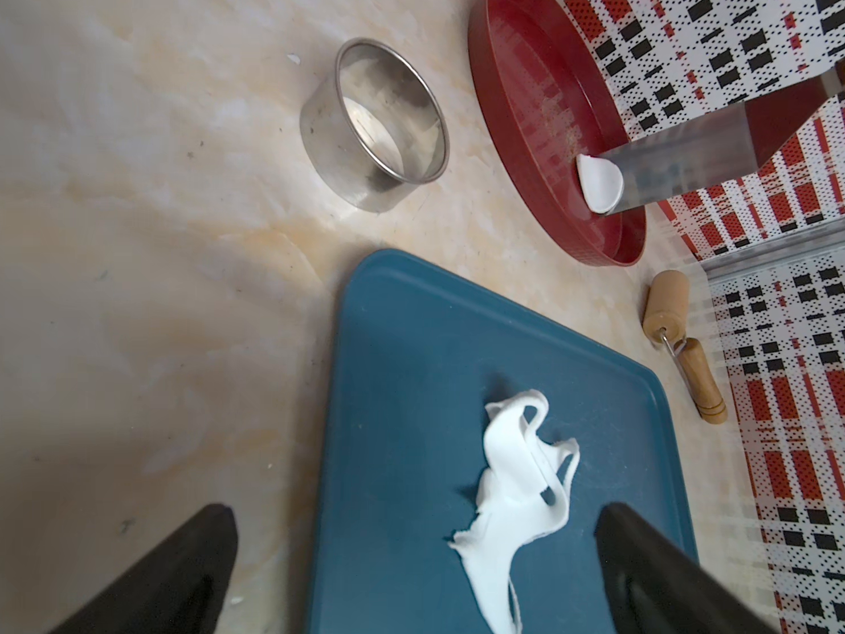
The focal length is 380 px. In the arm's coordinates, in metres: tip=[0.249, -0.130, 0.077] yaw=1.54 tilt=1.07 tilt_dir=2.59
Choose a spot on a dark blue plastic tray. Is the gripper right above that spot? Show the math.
Dark blue plastic tray: pixel (441, 348)
Where the gripper would land: (294, 512)
Gap right in the picture: about 0.072 m
Gap up in the picture: about 0.070 m
Picture right, in the arm's axes = (cos(yaw), sin(yaw)) = (cos(1.54), sin(1.54)) = (0.031, 1.000)
Picture up, in the arm's axes = (-sin(yaw), cos(yaw)) = (-1.000, 0.031)
Move = gap right * picture right + gap up * picture up = 0.072 * (0.031, 1.000) + 0.070 * (-1.000, 0.031) = (-0.068, 0.074) m
Goal = tip + move = (0.249, -0.130) + (-0.068, 0.074) = (0.181, -0.056) m
Length of the move = sqrt((-0.068)^2 + 0.074^2) = 0.100 m
Lined up (within 0.02 m)? 0.100 >= 0.02, so no
